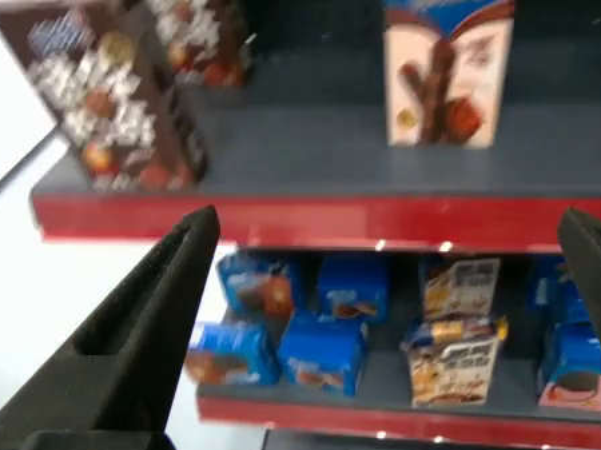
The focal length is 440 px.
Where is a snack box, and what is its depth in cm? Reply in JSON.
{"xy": [351, 287], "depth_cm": 69.0}
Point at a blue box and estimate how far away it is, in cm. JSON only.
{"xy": [230, 358], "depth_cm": 62.6}
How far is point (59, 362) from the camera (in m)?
0.077
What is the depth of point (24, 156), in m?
2.244
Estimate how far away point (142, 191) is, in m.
0.359
